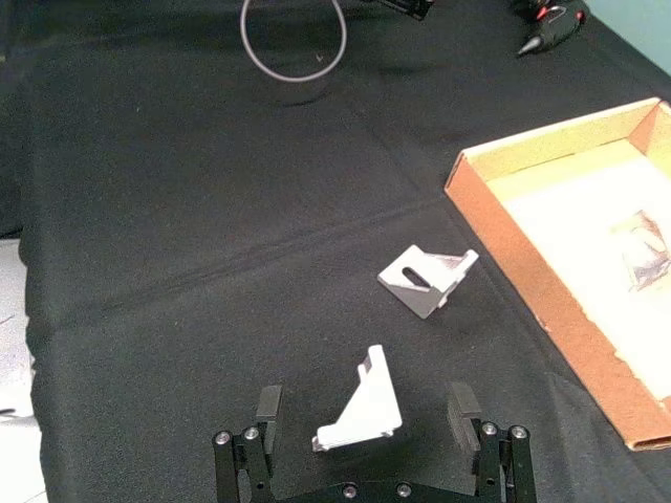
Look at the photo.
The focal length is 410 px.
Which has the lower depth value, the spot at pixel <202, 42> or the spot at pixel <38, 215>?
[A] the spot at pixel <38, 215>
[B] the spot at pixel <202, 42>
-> A
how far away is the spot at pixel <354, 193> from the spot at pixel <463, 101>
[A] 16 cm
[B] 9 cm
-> A
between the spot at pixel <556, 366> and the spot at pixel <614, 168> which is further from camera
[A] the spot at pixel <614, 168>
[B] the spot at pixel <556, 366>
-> A
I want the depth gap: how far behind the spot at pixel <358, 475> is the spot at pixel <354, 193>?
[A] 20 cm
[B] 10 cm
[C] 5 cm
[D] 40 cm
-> B
